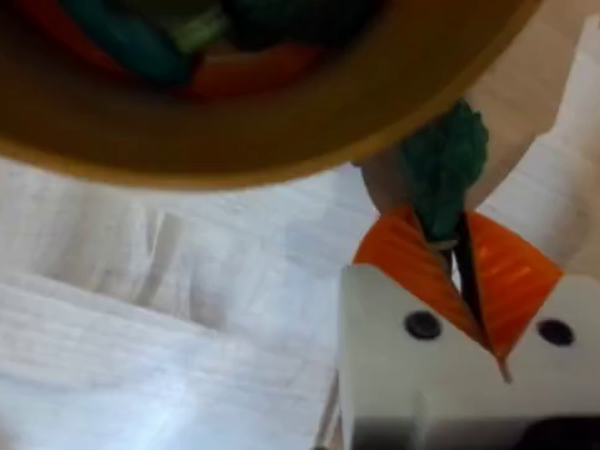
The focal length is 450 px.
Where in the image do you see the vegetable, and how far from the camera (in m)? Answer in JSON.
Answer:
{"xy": [444, 163], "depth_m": 0.166}

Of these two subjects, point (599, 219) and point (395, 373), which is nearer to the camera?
point (395, 373)

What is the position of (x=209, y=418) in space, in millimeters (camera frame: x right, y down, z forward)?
(-44, 95, 225)

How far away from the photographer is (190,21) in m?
0.113

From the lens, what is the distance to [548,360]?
95 millimetres

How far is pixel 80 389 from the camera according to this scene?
20.9 centimetres

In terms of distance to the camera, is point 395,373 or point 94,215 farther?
point 94,215

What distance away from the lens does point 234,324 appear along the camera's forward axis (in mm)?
206

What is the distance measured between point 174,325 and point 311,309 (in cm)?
6.1

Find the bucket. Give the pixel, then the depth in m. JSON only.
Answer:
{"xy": [229, 118], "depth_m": 0.119}

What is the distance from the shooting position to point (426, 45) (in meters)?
0.102

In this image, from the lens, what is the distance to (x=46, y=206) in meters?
0.176

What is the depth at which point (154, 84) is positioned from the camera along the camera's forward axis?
13.9 centimetres

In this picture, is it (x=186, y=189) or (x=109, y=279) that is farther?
(x=109, y=279)

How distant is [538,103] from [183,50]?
146 mm

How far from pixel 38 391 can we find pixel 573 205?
25.7 centimetres

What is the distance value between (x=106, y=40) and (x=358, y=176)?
0.103 meters

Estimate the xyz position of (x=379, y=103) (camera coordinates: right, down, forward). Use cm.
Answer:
(1.7, -2.6, 9.6)

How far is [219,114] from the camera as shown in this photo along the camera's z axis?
0.403ft
